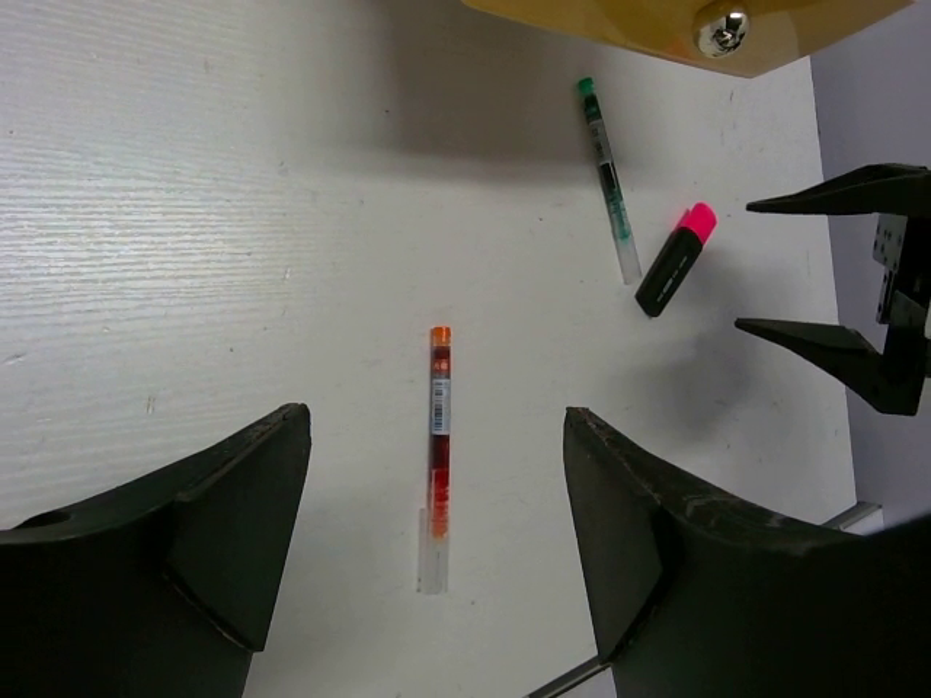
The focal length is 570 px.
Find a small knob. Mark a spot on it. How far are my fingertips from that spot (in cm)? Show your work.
Where the fingertips would meet: at (433, 419), depth ≈ 14.9 cm
Small knob: at (722, 28), depth ≈ 23.4 cm
Forward = object depth − fingertip depth = 23.4 − 14.9 = 8.5 cm
Right of the fingertips ≈ 11.6 cm
Down from the fingertips ≈ -15.2 cm
Straight-line distance = √(forward² + right² + down²) = √(8.5² + 11.6² + (-15.2)²) = 20.9 cm
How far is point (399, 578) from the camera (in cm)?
29.4
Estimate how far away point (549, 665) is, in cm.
34.8
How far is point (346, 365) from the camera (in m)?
0.28
